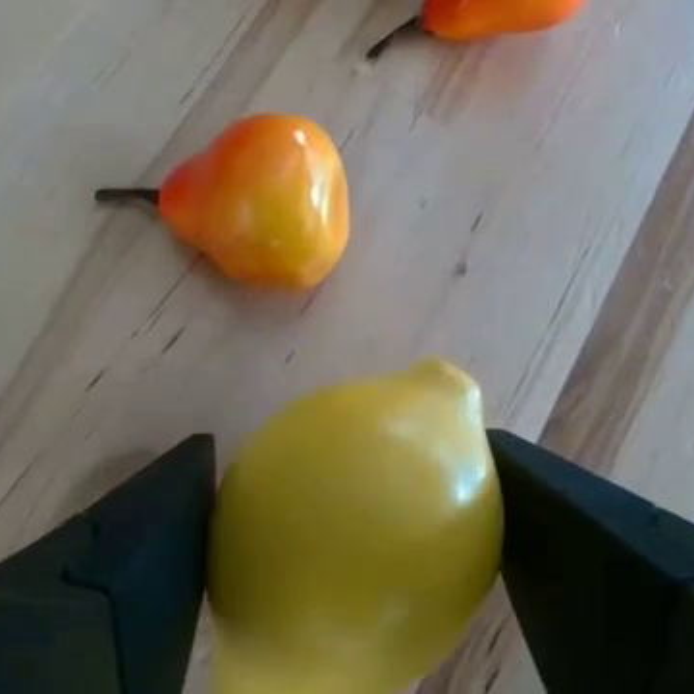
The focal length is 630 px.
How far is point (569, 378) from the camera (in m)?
0.13
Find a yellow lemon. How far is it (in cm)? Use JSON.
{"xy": [355, 531], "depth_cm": 7.9}
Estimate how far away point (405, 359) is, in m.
0.13
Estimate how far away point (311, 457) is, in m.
0.08
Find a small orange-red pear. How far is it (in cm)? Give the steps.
Pixel: (257, 199)
Opposite edges: (205, 151), (276, 288)
Size in pixels = √((276 − 205)² + (288 − 151)²) = 154 px
Real size ≈ 2.7 cm
Distance = focal length × real size / size in pixels = 630 × 2.7 / 154 = 11.0 cm
